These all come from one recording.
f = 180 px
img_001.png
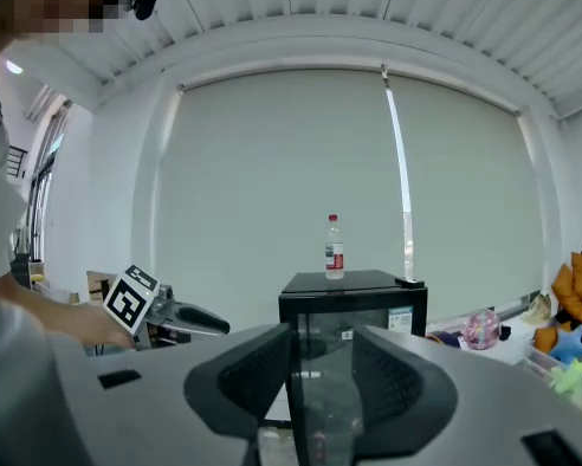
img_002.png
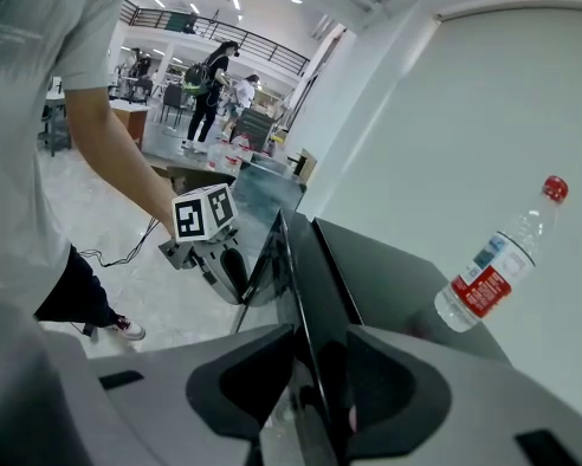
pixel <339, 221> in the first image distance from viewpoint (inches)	40.8
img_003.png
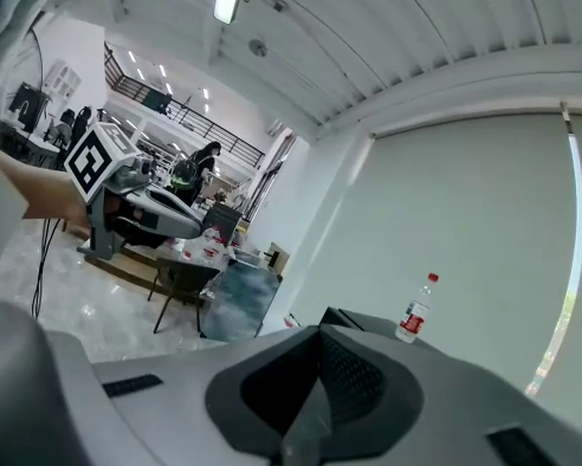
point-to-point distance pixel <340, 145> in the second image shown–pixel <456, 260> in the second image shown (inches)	42.2
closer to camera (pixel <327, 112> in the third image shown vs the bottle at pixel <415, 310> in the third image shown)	bottle at pixel <415, 310> in the third image shown
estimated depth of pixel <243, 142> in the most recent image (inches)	246.5
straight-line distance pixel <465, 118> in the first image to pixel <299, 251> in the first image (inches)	70.1
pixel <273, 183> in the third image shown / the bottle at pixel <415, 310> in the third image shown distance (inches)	139.7
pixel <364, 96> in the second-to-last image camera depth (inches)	39.2
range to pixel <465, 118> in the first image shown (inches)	36.6
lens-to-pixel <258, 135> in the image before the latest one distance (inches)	94.5
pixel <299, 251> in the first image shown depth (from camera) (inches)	41.8
